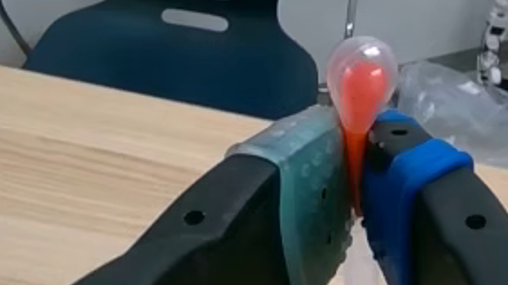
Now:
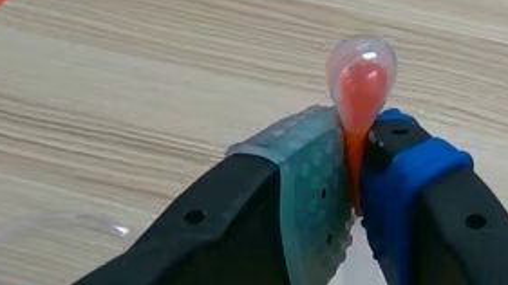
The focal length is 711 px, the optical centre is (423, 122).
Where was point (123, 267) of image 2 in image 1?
on the gripper
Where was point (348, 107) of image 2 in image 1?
moved
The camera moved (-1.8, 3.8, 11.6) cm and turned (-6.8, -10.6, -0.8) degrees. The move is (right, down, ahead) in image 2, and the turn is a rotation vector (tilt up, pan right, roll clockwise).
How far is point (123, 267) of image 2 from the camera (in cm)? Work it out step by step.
In image 1: it moves with the camera, so can't triangulate
Depth by eye ≈ 7.6 cm
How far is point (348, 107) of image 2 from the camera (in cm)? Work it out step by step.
In image 1: it moved, so can't triangulate
Depth by eye ≈ 12.1 cm
